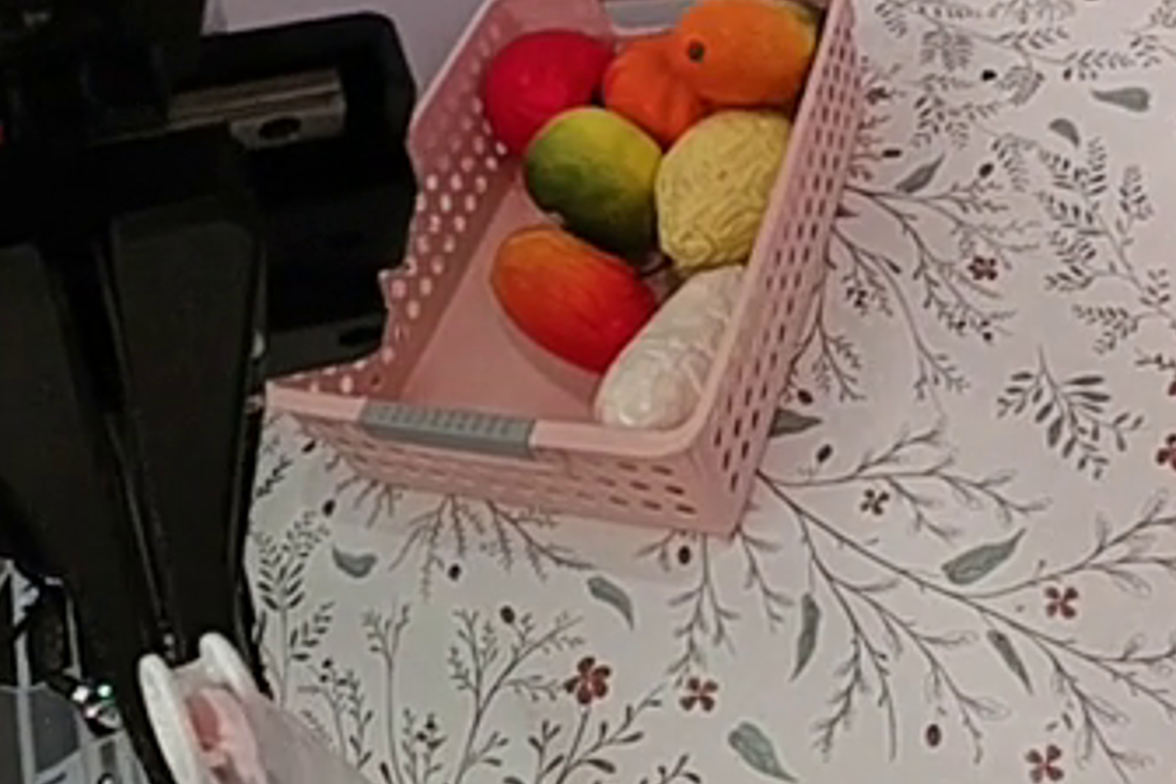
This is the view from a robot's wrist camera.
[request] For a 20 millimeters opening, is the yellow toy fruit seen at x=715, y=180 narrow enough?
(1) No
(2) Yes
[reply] 1
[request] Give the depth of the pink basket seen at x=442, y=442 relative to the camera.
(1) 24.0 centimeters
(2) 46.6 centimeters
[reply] 2
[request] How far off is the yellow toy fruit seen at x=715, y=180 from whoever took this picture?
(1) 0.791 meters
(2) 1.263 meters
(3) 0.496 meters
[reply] 3
